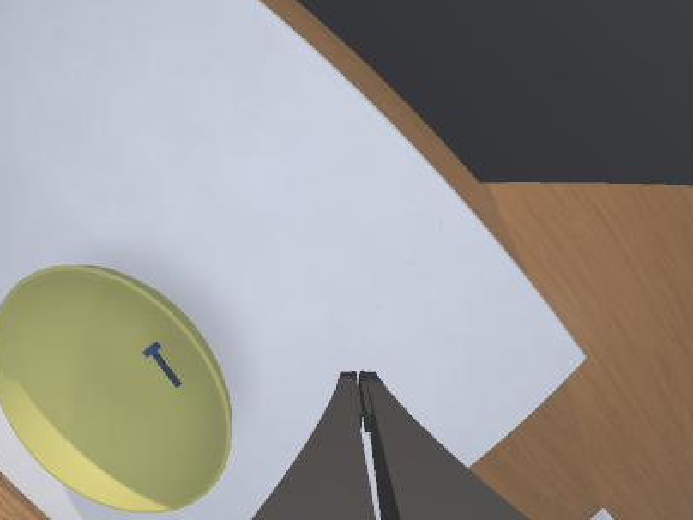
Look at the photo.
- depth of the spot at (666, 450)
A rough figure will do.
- 127 cm
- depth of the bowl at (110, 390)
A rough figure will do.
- 29 cm
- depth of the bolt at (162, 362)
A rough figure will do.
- 28 cm
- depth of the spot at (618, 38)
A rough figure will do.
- 29 cm
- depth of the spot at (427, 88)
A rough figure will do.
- 80 cm
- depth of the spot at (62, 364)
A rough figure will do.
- 28 cm
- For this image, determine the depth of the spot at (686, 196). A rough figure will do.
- 108 cm
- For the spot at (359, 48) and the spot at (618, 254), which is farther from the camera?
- the spot at (618, 254)
